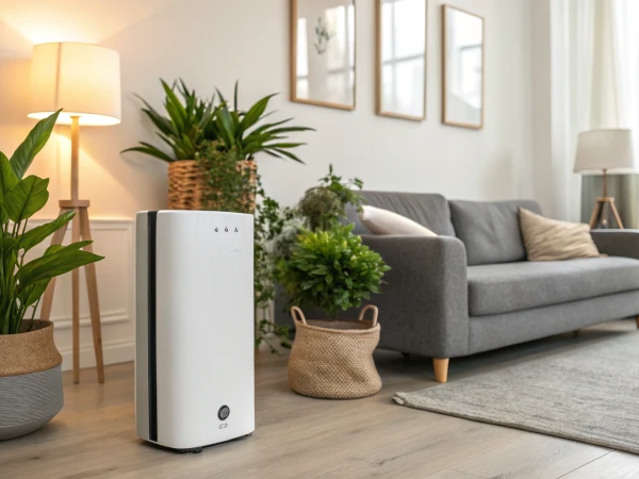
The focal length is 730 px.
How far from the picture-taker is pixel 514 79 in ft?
18.1

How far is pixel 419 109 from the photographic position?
4.62 meters

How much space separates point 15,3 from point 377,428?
217cm

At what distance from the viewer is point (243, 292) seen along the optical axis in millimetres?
2060

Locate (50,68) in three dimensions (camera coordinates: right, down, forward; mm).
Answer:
(-1006, -640, 2692)

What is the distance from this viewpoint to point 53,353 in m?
2.14

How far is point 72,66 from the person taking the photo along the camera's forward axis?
8.79 feet

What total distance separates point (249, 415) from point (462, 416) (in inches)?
27.1

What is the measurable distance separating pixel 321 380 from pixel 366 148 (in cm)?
203

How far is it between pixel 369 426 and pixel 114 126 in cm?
178

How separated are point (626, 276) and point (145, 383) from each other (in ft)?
9.66

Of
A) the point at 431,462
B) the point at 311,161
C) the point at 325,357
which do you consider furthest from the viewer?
the point at 311,161

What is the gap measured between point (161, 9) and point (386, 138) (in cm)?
163

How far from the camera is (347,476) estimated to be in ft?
5.74

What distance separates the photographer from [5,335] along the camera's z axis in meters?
2.00

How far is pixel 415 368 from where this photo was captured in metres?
3.10

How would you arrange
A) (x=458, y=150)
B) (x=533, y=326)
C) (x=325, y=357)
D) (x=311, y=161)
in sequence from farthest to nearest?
(x=458, y=150) → (x=311, y=161) → (x=533, y=326) → (x=325, y=357)

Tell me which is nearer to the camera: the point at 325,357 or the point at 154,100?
the point at 325,357

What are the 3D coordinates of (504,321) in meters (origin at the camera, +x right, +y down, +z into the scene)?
(0.78, 0.35, 3.07)

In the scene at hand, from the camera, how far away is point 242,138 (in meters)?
3.17

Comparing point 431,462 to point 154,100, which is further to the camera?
point 154,100

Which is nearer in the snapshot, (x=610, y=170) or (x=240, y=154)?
(x=240, y=154)

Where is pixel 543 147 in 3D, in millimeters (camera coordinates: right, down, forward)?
(1718, -706, 5611)
